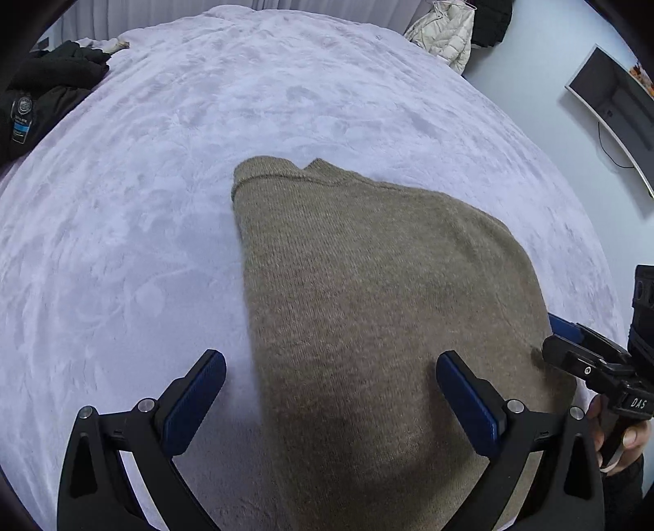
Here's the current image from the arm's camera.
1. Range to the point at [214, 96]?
21.5 centimetres.
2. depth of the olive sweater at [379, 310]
13.3 centimetres.
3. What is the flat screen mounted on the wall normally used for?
Watching shows and films
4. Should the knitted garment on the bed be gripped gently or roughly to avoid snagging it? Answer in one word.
Gently
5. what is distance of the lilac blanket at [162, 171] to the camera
16.2 centimetres.
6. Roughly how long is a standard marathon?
About 42 kilometres
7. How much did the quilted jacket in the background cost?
Can't tell from the photo
